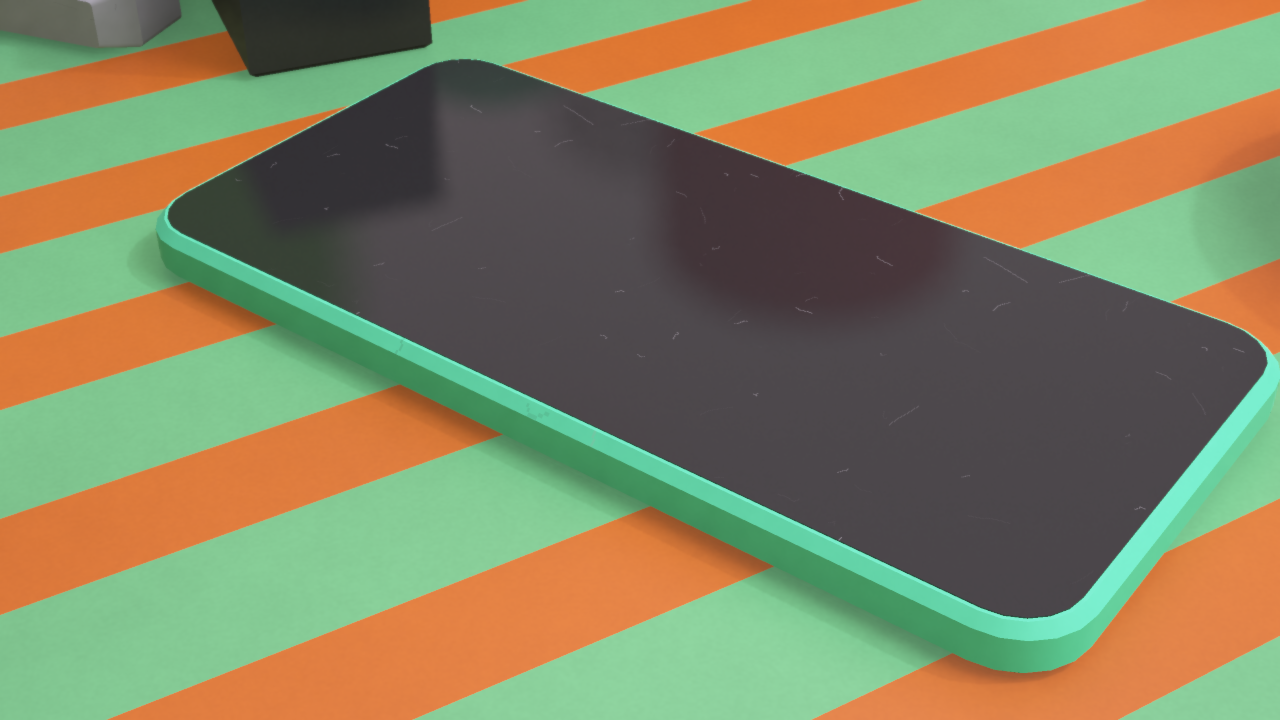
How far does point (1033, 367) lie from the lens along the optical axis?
0.239m

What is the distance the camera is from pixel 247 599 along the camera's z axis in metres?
0.215

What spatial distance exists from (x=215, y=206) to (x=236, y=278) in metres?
0.019

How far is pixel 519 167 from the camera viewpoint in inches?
11.15

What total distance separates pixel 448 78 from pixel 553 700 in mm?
140

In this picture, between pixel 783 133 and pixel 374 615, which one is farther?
pixel 783 133

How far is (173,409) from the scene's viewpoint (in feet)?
0.805

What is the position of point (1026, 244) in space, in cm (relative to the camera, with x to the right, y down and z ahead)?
(6.0, -1.8, 28.0)

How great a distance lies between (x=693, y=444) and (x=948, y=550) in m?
0.036

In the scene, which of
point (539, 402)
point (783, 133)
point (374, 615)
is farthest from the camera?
point (783, 133)

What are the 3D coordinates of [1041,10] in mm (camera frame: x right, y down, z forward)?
(79, -68, 350)

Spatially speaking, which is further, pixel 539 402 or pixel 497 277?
pixel 497 277

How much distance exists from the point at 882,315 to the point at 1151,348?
0.036 m

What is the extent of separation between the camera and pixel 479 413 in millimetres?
239

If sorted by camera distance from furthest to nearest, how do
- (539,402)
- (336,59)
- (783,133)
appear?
(336,59) → (783,133) → (539,402)

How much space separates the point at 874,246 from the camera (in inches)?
10.39

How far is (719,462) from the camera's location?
0.223 m

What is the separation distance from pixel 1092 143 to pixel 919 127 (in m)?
0.029

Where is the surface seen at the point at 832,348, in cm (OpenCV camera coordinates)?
(2.6, -0.2, 24.3)

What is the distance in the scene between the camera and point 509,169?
0.928ft

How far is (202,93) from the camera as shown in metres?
0.322

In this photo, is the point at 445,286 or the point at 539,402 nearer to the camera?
the point at 539,402

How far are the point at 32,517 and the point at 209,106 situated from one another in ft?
0.367
